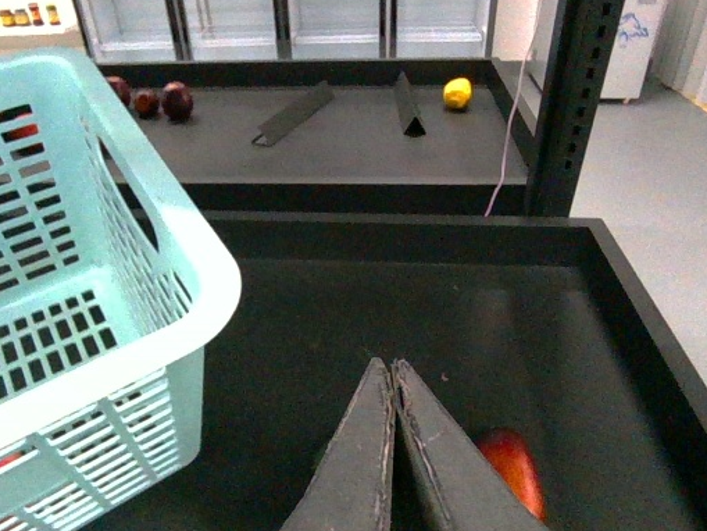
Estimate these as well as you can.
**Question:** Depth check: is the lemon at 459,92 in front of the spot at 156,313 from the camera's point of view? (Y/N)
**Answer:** N

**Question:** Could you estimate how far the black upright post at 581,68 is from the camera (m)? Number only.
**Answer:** 0.672

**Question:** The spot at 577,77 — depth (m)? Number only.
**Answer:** 0.680

